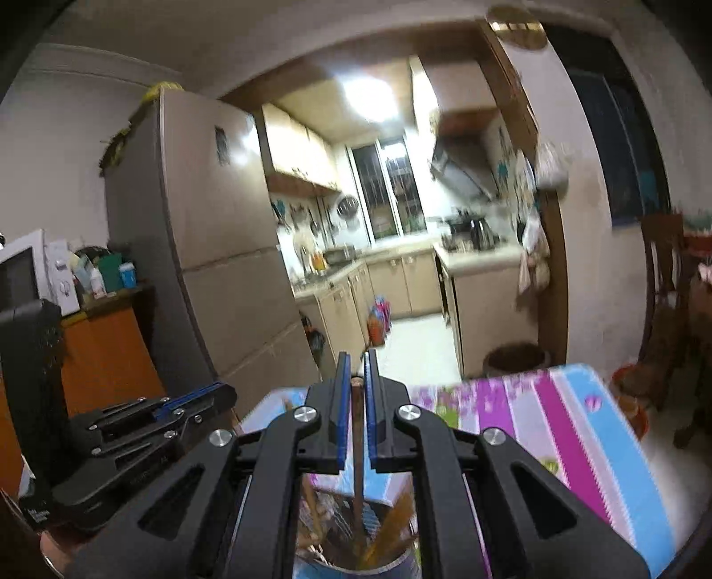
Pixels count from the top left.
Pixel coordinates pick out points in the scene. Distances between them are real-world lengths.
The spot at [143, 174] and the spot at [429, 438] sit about 1.10 meters from each other.
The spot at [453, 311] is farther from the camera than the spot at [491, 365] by 0.32 meters.
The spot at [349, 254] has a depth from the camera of 2.99 meters.
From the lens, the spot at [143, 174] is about 0.68 meters away.
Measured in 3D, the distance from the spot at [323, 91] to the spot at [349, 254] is 1.74 meters.
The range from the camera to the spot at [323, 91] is 1.81 meters.
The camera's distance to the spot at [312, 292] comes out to 1.70 meters.
